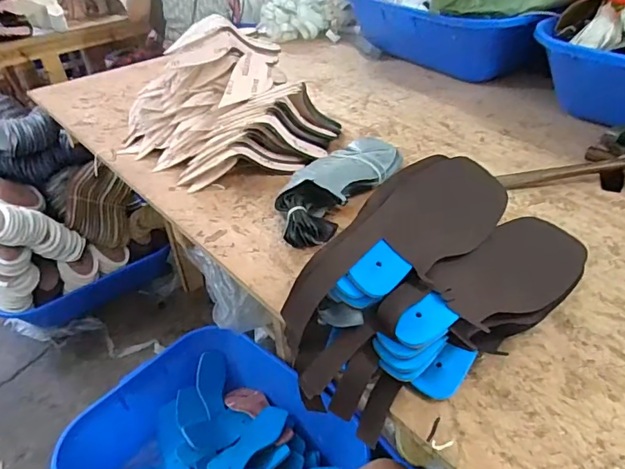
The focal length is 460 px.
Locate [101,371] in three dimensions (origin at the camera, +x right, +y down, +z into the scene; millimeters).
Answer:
(-633, 410, 1392)

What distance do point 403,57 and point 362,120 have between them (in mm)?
383

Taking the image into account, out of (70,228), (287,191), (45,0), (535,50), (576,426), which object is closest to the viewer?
(576,426)

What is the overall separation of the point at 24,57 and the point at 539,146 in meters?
1.91

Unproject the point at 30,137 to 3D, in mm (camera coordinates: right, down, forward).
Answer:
(-818, -280, 1340)

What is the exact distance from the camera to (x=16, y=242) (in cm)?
130.8

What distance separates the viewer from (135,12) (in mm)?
1741

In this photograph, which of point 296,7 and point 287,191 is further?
point 296,7

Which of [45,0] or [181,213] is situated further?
[45,0]

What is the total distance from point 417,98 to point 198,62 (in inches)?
20.13

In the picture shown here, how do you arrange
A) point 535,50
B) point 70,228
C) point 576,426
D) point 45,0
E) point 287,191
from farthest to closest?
point 45,0 > point 70,228 > point 535,50 > point 287,191 > point 576,426

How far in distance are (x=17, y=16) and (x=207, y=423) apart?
1.79m

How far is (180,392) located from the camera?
1.21m

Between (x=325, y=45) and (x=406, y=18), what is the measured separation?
36.2cm

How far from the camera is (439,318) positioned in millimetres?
461

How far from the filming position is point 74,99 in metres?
1.21

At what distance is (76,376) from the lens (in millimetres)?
1392

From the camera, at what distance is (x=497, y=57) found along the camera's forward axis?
1050 mm

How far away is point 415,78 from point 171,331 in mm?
1091

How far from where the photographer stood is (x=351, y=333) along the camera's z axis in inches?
18.46

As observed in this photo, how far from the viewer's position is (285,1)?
4.766 ft

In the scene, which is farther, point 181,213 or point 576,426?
point 181,213

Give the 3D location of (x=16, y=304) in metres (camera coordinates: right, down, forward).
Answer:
(-0.882, 0.208, 1.385)
